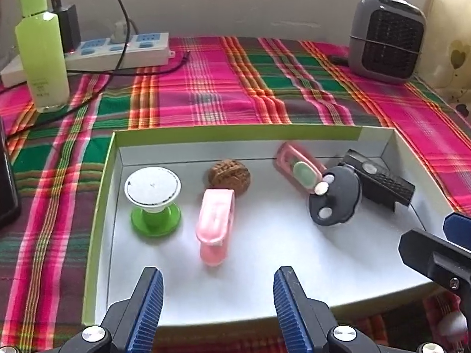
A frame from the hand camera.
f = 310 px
**Question:** 0.8 cm wide hole, the pink clip at column 213, row 230 pass or not
True or false?
**Answer:** false

**Question:** Compute the depth of the power strip in camera coordinates.
**Answer:** 36 cm

**Question:** How far away does the pink clip at column 213, row 230 sit from the point where this was shot?
**Answer:** 17 cm

**Question:** In this picture, how far from the camera is the green bottle?
**Answer:** 24 cm

**Question:** Please give distance of the power strip at column 147, row 50 from the green bottle at column 39, row 41.
**Answer:** 15 cm

**Question:** How long would the pink clip at column 213, row 230 be if I held it up to a ruler?
**Answer:** 5 cm

